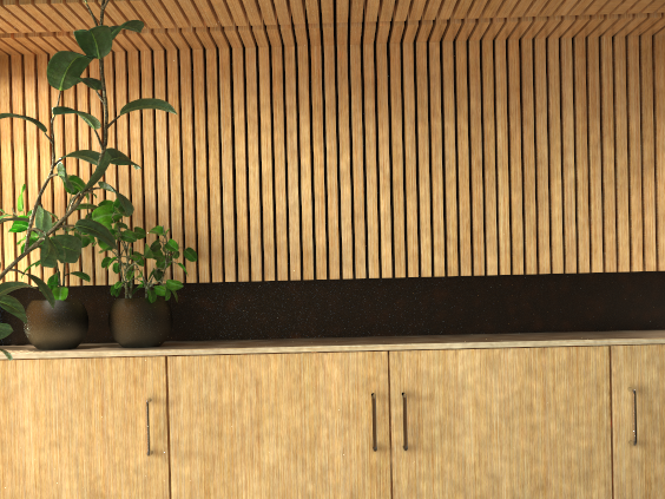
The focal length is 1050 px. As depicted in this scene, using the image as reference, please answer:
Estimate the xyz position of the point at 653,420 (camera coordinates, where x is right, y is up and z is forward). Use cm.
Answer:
(177, -94, 575)

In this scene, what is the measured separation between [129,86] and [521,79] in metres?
2.40

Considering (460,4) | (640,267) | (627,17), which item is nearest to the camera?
(460,4)

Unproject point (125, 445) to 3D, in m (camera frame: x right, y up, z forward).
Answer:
(-1.16, -1.09, 5.77)

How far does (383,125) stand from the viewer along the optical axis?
642 centimetres

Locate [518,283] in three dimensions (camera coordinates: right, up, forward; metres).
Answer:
(1.17, -0.22, 6.59)

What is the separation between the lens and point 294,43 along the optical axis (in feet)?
21.0

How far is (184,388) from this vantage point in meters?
5.78

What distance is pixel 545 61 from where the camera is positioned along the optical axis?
642 centimetres

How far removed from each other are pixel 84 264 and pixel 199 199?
2.68 ft

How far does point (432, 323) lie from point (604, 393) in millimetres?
1240

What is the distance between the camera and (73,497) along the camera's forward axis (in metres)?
5.76

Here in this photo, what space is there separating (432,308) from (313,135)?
132cm

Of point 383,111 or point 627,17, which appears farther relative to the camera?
point 383,111

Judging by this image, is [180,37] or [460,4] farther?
[180,37]

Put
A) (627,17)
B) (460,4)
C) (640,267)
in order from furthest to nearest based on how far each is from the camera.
(640,267) > (627,17) > (460,4)

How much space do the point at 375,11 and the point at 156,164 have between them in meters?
1.81

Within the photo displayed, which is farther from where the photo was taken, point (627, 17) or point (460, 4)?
point (627, 17)

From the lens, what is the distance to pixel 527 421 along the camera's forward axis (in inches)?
227

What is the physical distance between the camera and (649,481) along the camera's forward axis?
575cm

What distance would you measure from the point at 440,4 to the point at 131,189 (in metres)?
2.26

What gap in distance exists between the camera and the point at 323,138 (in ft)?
21.7

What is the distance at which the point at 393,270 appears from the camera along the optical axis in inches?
260
